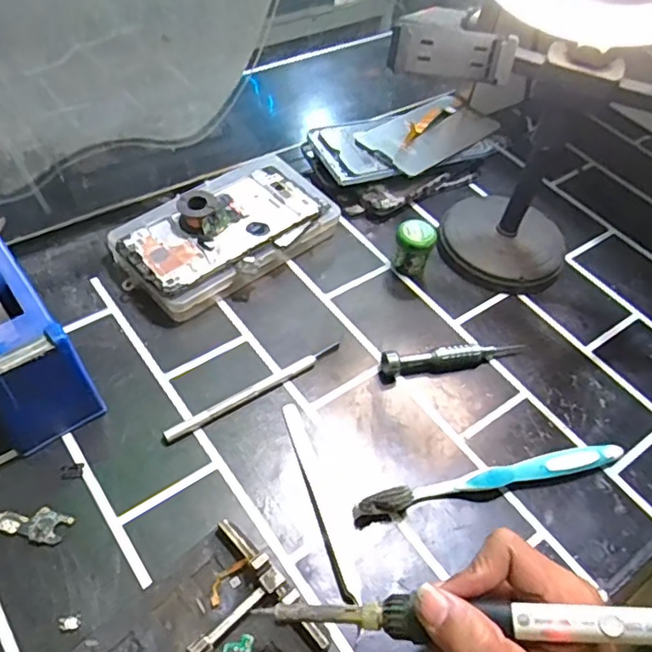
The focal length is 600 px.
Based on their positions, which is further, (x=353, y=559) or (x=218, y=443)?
(x=218, y=443)

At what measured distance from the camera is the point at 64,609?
1.018 feet

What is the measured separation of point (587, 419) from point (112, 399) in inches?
13.08

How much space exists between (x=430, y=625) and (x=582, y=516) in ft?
0.57

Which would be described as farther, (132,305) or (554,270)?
(554,270)

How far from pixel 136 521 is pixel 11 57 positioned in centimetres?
30.0

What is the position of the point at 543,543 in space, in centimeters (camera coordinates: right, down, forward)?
(13.4, 13.4, 37.1)

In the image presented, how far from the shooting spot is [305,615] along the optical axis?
28.4 cm

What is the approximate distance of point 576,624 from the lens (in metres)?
0.25

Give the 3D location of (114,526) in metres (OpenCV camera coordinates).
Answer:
(-0.124, 0.117, 0.342)

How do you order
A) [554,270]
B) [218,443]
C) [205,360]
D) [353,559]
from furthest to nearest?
[554,270], [205,360], [218,443], [353,559]

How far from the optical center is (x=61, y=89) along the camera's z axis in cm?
40.7

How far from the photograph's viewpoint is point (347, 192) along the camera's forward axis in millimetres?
539

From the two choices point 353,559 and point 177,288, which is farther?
point 177,288

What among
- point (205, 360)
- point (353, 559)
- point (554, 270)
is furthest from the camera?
point (554, 270)

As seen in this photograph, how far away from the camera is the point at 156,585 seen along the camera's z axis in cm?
31.8

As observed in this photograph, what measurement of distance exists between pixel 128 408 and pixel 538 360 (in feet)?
0.99

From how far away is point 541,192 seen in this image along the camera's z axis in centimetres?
58.0

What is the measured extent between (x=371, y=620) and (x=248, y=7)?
0.42m

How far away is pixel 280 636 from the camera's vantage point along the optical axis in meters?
0.31

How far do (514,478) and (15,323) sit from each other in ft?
1.07

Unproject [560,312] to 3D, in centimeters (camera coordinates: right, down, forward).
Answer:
(18.8, -1.1, 48.8)

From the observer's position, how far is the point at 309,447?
386mm
